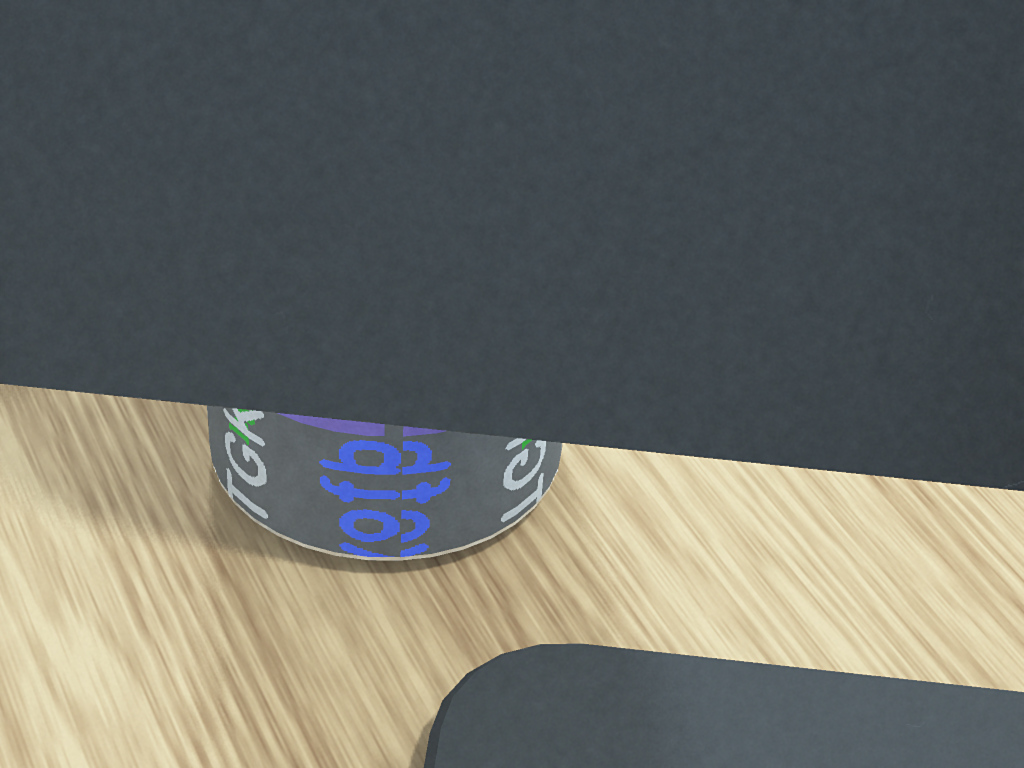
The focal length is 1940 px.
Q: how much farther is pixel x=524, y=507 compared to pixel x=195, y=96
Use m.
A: 0.200 m
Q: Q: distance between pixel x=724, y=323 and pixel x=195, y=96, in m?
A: 0.058 m
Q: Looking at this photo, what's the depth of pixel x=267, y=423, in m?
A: 0.367 m
